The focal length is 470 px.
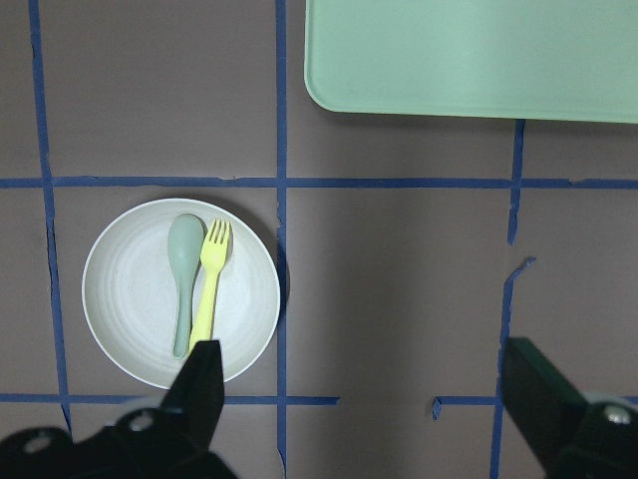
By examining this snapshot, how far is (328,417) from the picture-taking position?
20.24 inches

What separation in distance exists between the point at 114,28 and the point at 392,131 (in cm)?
28.6

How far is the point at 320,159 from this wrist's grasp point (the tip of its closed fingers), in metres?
0.33

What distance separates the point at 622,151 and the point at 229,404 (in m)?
0.49

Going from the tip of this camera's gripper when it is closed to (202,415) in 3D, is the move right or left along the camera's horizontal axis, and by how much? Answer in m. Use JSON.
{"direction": "left", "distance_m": 0.044}

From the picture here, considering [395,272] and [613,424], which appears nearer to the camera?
[613,424]

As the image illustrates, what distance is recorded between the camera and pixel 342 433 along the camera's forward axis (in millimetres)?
517

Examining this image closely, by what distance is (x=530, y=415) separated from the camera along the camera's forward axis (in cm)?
12.3

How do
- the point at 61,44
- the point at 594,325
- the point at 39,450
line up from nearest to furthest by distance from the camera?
the point at 39,450
the point at 61,44
the point at 594,325

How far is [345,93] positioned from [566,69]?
0.22 meters

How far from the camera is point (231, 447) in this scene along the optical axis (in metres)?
0.52

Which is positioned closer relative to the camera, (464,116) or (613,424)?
(613,424)

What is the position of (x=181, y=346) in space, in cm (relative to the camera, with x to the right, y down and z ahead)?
(-15.4, 11.6, 49.6)

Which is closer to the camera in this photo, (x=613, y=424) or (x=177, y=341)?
(x=613, y=424)

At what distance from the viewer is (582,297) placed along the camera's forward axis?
1.614ft

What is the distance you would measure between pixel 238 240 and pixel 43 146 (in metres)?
0.22

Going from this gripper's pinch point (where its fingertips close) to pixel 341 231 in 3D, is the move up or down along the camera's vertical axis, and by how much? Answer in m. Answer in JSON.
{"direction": "up", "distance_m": 0.046}

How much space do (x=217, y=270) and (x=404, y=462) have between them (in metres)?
0.30

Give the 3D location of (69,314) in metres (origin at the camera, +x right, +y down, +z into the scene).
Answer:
(-0.275, 0.082, 0.496)

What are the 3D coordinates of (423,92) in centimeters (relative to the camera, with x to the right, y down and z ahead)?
(9.4, -14.2, 45.6)

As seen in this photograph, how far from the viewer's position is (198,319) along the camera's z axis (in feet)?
1.58

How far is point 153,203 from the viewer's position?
0.45m

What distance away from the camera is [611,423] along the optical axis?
0.314 feet

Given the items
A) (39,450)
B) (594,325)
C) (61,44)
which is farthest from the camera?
(594,325)

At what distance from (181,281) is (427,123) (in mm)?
294

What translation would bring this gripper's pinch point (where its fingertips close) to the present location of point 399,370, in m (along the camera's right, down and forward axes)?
(0.067, 0.105, 0.346)

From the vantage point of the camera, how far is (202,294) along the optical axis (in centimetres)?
48.0
